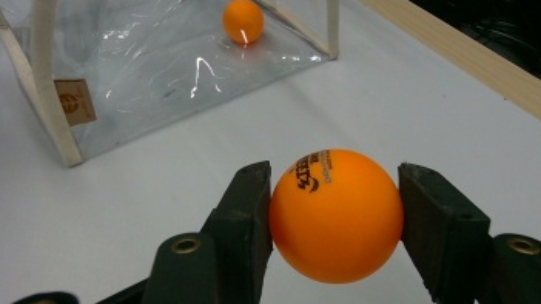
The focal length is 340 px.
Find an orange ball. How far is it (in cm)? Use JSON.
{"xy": [336, 215], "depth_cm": 8.1}
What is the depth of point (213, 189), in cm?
23.3
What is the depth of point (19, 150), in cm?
24.0
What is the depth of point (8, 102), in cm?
26.7
